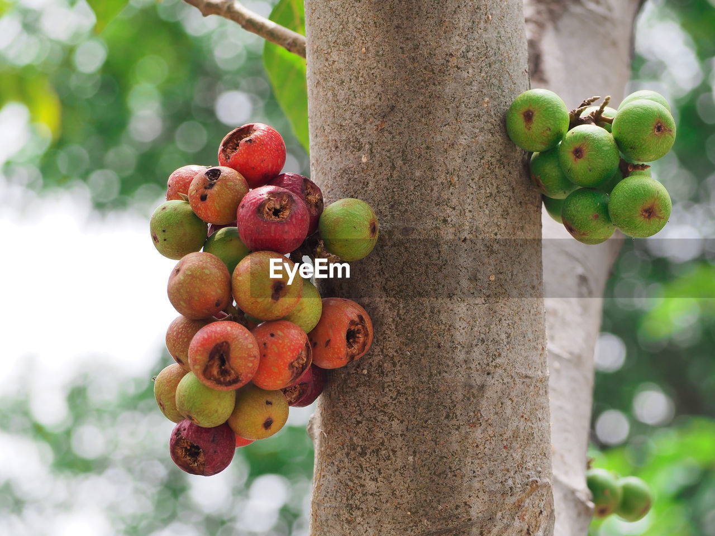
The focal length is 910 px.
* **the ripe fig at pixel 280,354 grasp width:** 1.3 inches
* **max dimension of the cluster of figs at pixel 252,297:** 6.3 inches
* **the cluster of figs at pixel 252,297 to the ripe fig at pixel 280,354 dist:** 1.1 inches
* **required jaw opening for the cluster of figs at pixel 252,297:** 3.7 inches
